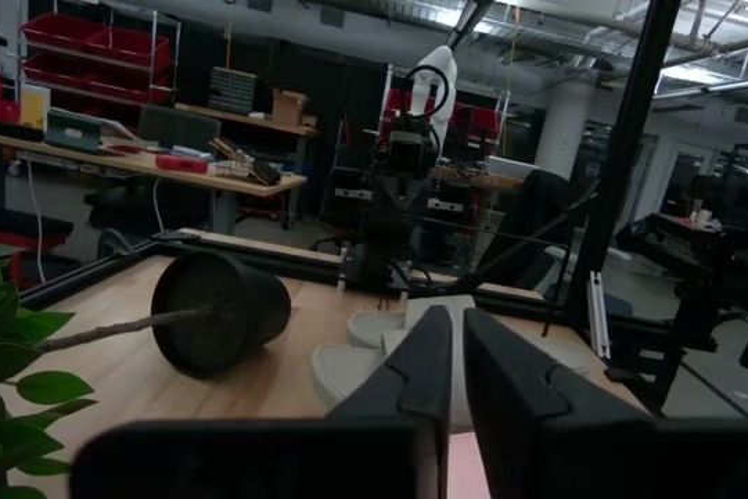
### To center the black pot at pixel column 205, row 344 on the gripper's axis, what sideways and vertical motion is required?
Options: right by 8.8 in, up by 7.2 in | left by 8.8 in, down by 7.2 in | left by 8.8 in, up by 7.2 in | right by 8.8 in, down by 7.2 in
left by 8.8 in, down by 7.2 in

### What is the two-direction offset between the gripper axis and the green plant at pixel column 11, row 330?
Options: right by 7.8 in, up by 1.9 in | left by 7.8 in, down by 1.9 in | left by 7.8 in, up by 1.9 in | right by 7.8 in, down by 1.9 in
left by 7.8 in, down by 1.9 in

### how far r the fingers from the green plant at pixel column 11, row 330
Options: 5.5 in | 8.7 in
8.7 in

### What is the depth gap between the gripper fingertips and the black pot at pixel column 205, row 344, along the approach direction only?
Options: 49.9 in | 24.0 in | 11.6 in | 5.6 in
11.6 in

